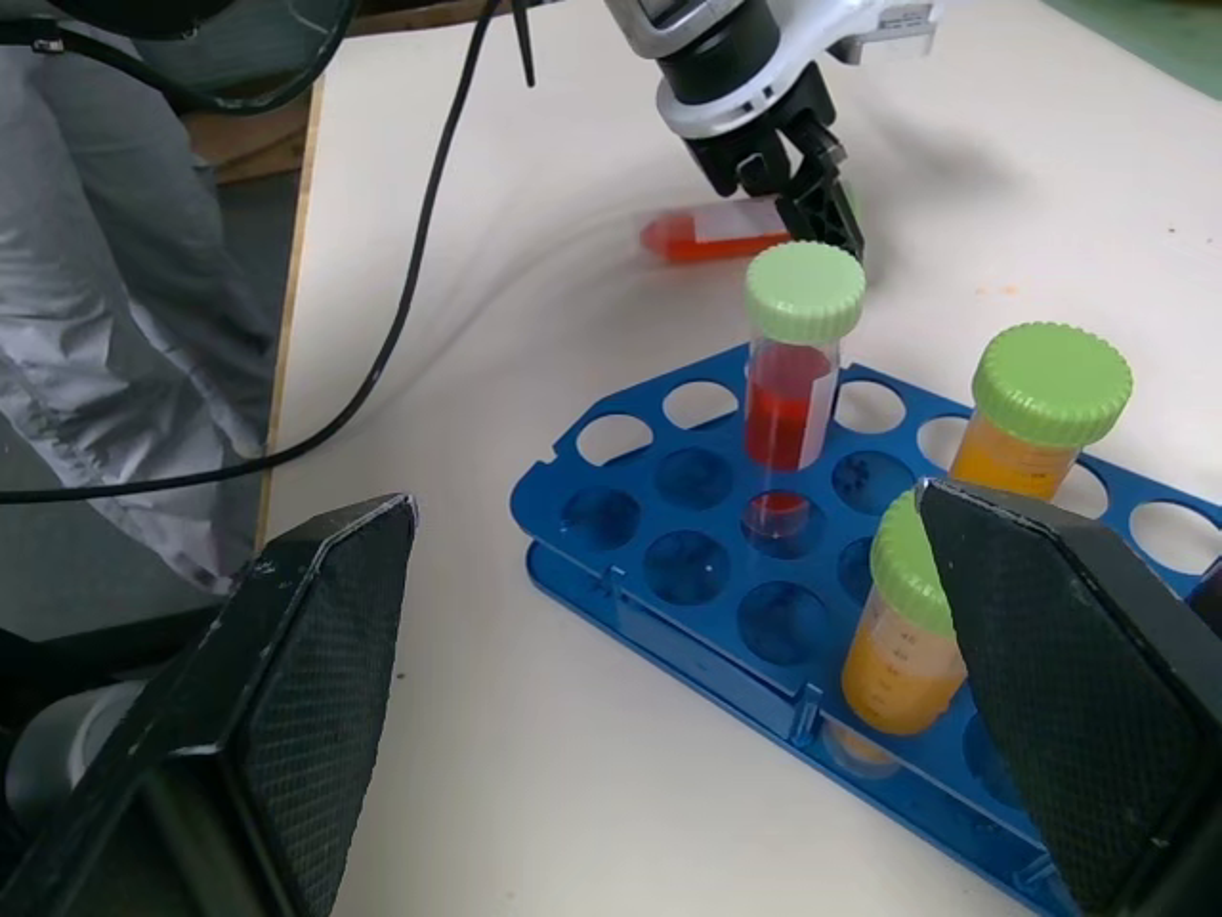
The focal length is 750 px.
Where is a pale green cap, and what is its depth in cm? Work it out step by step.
Pixel: (804, 285)
Endpoints: (747, 293), (863, 293)
Span in pixels = 863 - 747 = 116 px
Physical span ≈ 3.3 cm
Depth = focal length * physical span / span in pixels = 750 * 3.3 / 116 = 21.3 cm
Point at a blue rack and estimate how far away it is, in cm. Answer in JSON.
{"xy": [642, 545], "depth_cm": 24.8}
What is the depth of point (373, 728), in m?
0.082
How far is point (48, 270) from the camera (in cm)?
68.1
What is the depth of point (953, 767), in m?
0.195
